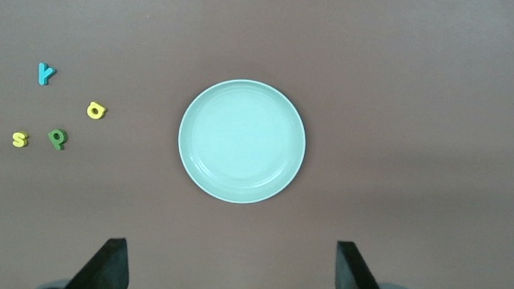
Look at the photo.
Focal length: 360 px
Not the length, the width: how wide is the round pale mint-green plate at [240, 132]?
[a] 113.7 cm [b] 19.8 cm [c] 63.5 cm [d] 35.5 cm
b
